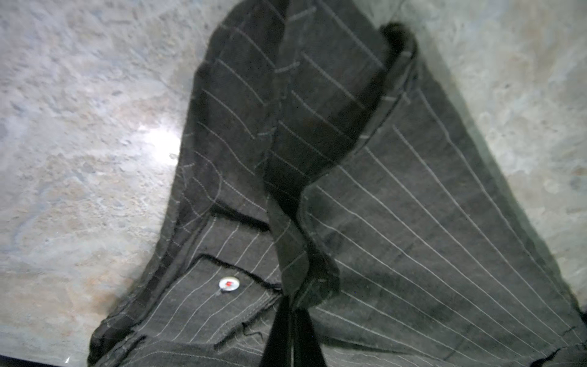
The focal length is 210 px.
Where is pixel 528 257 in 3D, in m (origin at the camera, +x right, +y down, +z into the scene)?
(0.174, 0.047, 0.149)

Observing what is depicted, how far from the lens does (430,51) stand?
0.09 metres

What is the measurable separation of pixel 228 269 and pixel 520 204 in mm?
190

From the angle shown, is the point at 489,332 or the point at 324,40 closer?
the point at 324,40

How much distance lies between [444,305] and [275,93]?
0.20m

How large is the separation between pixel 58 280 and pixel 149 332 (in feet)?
0.20

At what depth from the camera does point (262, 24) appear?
0.07 metres

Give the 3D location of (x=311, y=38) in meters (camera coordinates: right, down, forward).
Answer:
(0.008, -0.050, 0.074)

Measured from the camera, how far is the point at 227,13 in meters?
0.07

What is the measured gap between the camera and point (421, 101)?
0.284 feet

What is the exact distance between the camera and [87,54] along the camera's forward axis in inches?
2.87

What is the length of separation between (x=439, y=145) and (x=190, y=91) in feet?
0.37

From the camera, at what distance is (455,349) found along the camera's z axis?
0.19 metres

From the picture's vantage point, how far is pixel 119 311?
12.6 cm

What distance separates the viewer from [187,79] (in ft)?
0.26

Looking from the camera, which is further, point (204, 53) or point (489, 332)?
point (489, 332)

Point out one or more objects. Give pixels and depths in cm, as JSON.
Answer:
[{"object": "small light button", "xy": [228, 283], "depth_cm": 12.0}]
